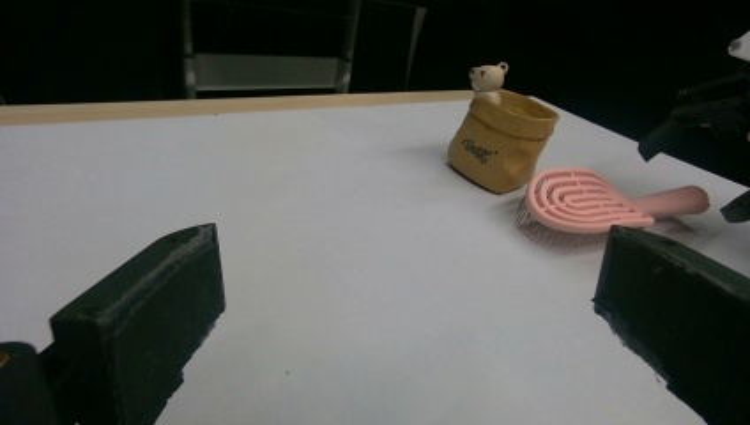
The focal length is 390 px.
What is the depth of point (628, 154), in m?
0.564
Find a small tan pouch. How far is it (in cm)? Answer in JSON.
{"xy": [501, 140], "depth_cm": 33.7}
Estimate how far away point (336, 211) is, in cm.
28.6
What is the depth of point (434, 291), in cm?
23.7
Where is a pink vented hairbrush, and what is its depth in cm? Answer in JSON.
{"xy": [584, 202], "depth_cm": 31.0}
